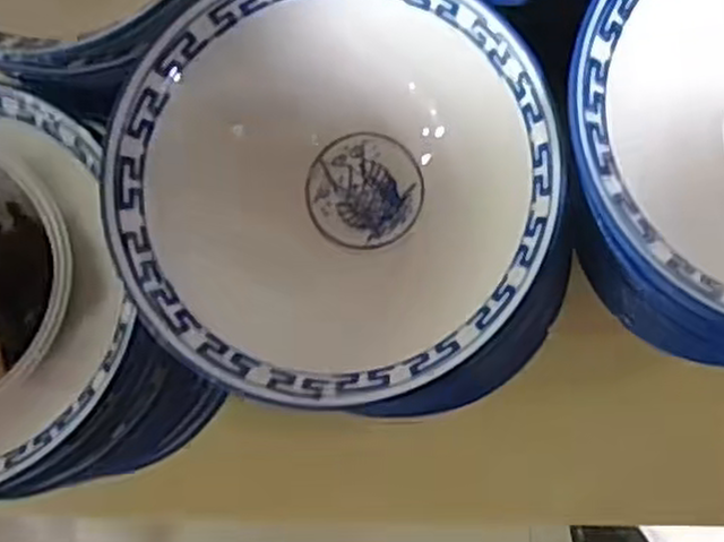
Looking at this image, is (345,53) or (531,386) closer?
(345,53)

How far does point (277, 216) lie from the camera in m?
0.43

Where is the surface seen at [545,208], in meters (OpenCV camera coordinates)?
(0.080, -0.027, 0.360)

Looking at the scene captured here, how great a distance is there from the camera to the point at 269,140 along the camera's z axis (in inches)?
16.90

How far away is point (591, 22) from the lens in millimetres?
343

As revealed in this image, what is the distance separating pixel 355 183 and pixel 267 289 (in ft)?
0.23

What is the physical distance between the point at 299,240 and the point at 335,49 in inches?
3.70

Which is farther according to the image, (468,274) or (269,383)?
(468,274)

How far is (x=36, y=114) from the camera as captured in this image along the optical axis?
1.467ft

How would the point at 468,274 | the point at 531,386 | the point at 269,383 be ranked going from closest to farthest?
the point at 269,383 → the point at 468,274 → the point at 531,386

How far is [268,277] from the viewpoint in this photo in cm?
41.6

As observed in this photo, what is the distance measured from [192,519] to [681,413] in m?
0.97

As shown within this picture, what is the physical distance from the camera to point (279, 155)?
432 millimetres

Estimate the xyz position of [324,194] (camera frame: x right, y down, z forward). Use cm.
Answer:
(-1.7, -4.0, 44.1)

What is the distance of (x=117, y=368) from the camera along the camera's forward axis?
1.375 ft

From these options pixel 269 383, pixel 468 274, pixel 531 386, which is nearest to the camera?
pixel 269 383

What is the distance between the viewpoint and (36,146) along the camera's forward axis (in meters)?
0.46

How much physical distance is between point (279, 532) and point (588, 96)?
1371 mm

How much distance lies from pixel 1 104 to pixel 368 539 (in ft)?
4.42

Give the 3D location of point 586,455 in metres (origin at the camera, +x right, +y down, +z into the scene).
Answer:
(0.472, 0.382, 1.744)

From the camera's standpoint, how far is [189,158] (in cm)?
41.2

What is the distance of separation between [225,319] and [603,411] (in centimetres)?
149.6
